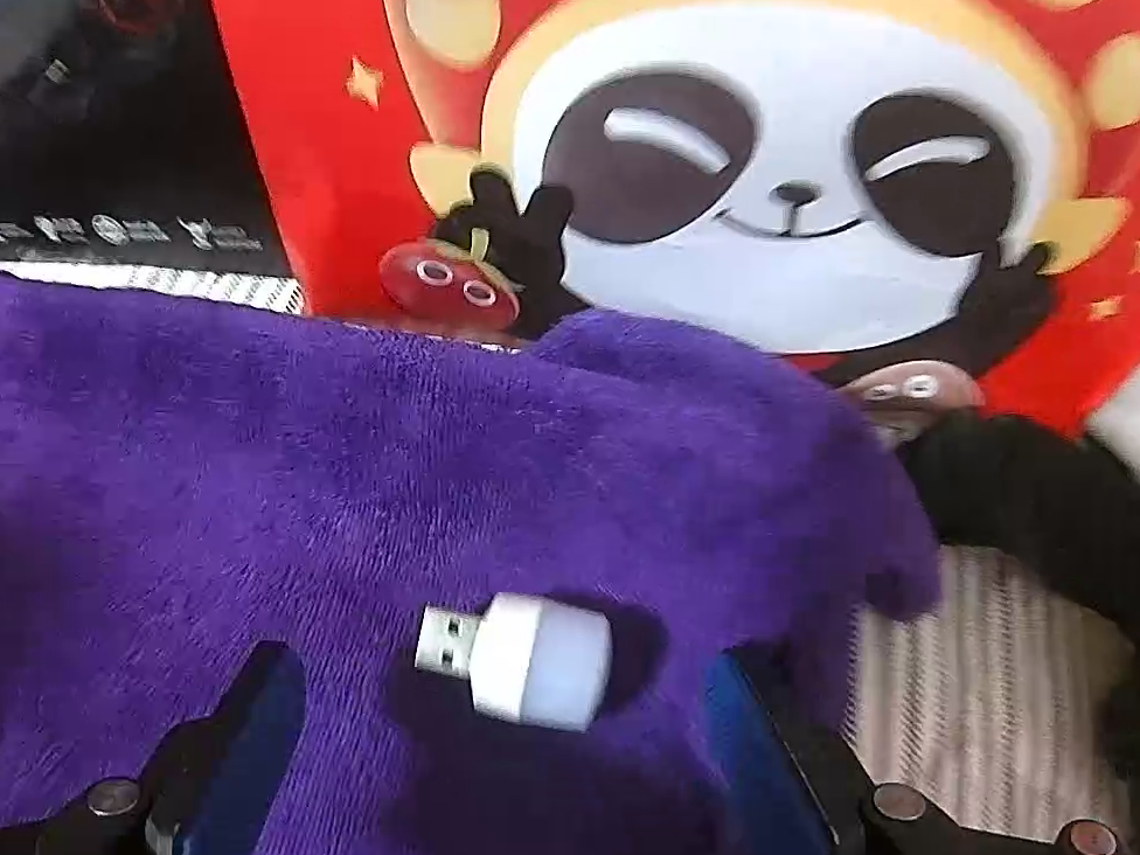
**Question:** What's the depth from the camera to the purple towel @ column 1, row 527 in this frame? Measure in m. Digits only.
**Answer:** 0.155

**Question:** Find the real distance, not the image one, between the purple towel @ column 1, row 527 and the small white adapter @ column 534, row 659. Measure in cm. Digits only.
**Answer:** 14.2

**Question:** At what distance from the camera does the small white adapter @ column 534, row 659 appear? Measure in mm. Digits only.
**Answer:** 122

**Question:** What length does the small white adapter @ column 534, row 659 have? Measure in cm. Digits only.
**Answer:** 3.6

